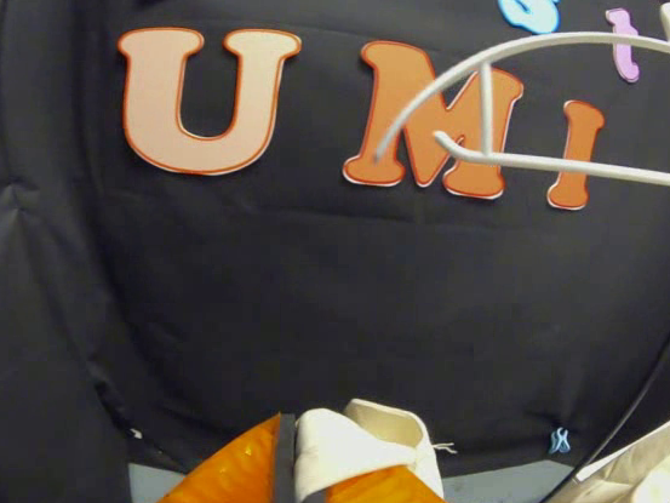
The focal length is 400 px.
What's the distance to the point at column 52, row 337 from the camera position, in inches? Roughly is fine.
25in

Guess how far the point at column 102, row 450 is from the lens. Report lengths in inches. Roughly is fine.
29in

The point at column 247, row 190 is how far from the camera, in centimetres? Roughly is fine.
68cm

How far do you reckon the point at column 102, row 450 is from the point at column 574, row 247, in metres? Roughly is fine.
1.27m

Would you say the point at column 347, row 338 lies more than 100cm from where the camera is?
no

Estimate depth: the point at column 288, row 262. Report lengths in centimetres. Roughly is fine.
74cm

